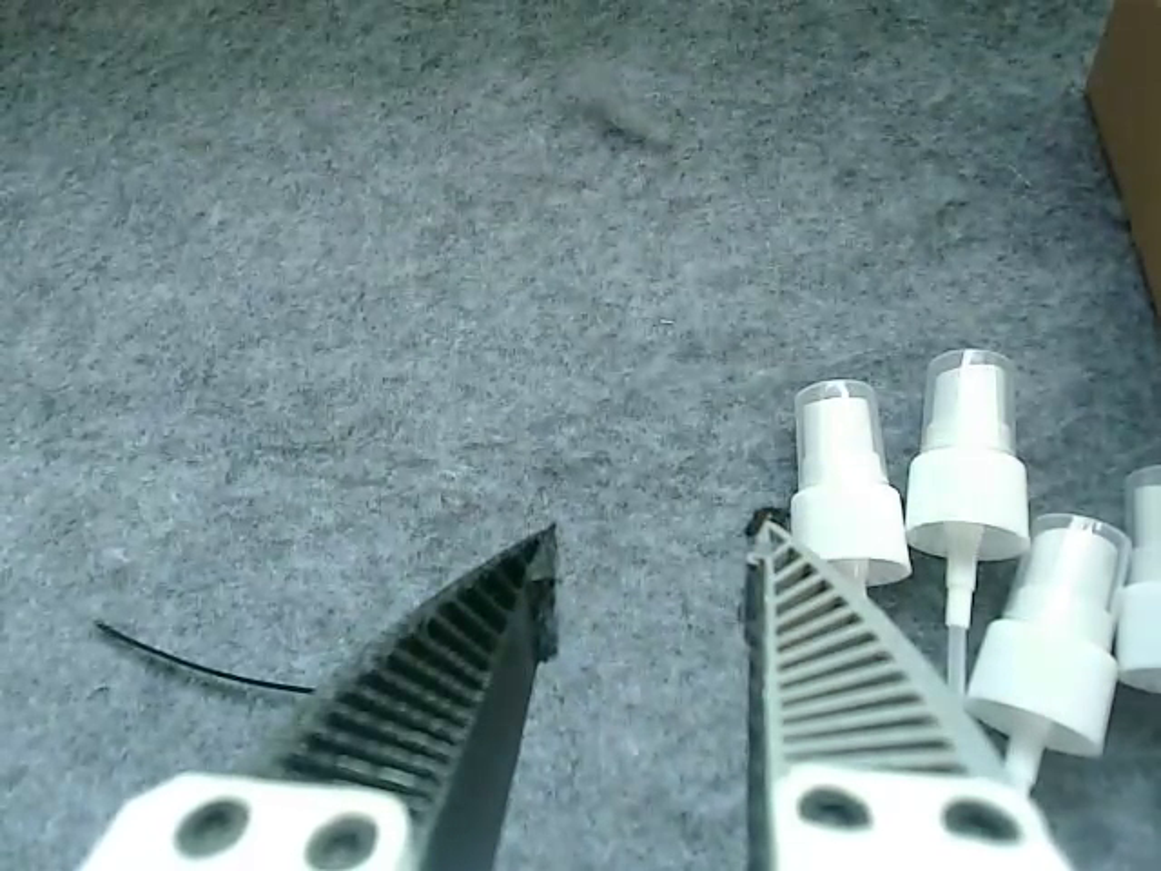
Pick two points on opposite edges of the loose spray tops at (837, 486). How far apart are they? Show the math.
Actual size ≈ 1.9 cm
Edges: (795, 495), (887, 477)
Size in the image = √((887 − 795)² + (495 − 477)²) = 94 px
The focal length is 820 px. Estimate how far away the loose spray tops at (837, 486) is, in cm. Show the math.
Distance from the camera = focal length × actual size ÷ size in the image = 820 × 1.9 ÷ 94 = 16.6 cm
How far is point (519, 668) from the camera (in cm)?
11.3
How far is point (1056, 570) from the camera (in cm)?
15.7
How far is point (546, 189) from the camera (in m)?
0.23
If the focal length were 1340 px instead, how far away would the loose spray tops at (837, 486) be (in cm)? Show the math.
Distance from the camera = focal length × actual size ÷ size in the image = 1340 × 1.9 ÷ 94 = 27.1 cm
